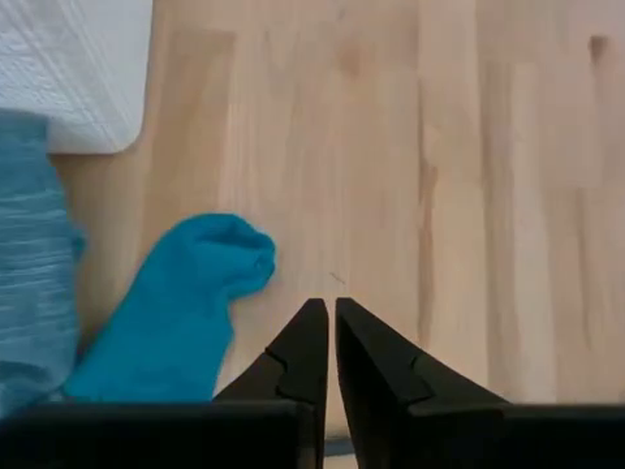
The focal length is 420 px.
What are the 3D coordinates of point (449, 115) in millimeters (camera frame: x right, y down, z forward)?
(103, -90, 324)

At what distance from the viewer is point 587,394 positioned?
290mm

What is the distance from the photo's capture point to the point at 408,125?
1.043 ft

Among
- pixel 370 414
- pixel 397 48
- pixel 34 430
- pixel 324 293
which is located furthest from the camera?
pixel 397 48

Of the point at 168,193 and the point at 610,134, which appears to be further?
the point at 610,134

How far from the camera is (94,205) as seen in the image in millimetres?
274

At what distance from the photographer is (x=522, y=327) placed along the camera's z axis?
29.5cm

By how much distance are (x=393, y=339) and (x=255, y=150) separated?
0.785 ft

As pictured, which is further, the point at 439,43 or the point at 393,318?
the point at 439,43

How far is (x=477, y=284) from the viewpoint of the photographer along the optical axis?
0.297 metres

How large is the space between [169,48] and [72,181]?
121 mm

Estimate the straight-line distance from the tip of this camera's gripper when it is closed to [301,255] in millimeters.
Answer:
177

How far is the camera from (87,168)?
278mm

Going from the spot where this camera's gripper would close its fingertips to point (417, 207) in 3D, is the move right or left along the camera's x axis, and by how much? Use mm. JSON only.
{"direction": "right", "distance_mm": 70}

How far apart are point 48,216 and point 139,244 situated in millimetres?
66

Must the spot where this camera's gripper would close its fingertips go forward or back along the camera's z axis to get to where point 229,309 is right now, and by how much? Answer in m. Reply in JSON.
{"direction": "forward", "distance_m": 0.162}

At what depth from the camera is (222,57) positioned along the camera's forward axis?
12.24 inches

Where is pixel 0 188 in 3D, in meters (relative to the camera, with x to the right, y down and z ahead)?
(-0.157, -0.023, 0.202)

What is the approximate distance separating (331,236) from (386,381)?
0.226m

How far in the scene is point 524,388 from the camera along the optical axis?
286 mm

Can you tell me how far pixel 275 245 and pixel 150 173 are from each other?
99 mm

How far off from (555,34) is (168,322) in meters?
0.371

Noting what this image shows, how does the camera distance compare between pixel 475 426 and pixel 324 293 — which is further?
pixel 324 293

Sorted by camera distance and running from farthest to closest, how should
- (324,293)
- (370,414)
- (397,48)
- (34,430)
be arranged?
(397,48) > (324,293) > (370,414) > (34,430)

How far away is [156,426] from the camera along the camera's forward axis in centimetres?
3.5

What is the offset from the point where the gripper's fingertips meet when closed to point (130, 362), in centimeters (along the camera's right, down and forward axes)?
(-10.9, 5.4, 12.6)

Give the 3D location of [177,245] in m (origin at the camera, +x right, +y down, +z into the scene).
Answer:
(-0.087, 0.007, 0.266)
